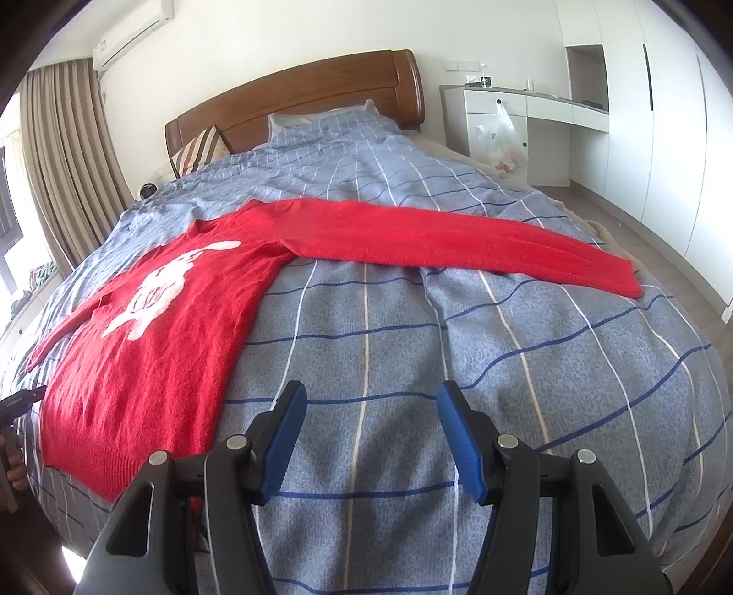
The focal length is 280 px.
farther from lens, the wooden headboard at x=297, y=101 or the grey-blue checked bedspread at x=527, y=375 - the wooden headboard
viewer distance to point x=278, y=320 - 20.1 centimeters
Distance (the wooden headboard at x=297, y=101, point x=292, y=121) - 20.4 centimeters
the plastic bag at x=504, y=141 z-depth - 124.1 centimeters
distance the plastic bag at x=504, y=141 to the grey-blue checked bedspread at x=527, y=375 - 164.6 centimeters
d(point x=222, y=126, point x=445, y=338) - 204.3 centimeters
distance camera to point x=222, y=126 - 138.6 centimeters
